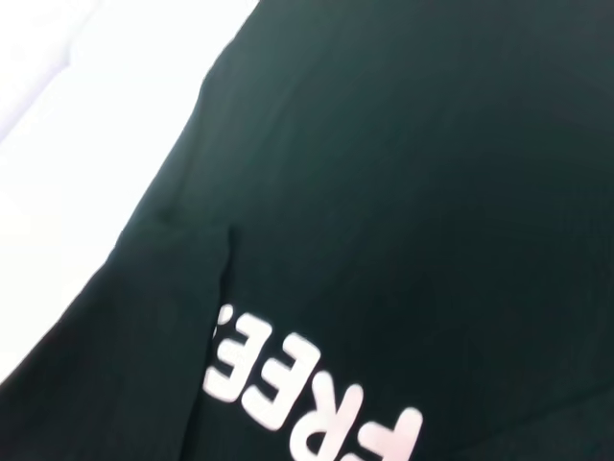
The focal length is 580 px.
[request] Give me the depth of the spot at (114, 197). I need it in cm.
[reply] Approx. 53.6 cm.
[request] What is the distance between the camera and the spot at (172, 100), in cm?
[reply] Approx. 57.8 cm.
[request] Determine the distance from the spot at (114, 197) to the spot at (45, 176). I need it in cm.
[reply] Approx. 12.1 cm.
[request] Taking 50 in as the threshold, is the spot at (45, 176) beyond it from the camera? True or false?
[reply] False.
